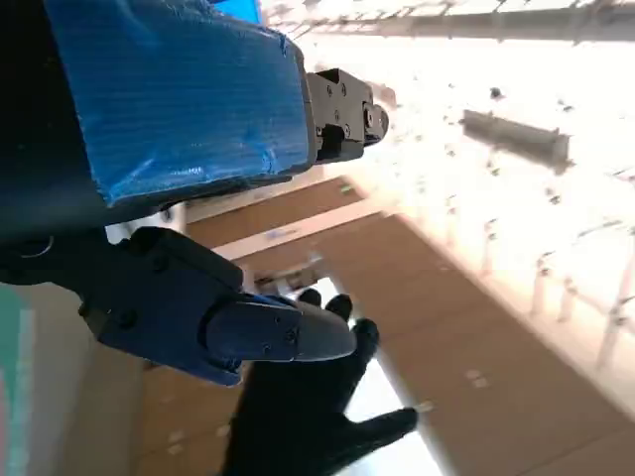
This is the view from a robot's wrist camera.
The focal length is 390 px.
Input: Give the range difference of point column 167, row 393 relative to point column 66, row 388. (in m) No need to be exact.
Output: Point column 167, row 393 is farther by 0.7 m.
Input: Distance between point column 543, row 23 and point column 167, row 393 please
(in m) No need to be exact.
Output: About 3.2 m.
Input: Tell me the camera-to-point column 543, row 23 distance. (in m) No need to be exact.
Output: It's roughly 2.2 m from the lens.
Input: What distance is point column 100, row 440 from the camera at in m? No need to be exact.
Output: Looks like 2.0 m.
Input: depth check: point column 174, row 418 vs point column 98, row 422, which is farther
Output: Point column 174, row 418 is the farther one.
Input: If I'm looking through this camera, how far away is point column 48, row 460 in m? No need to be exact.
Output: About 1.6 m.
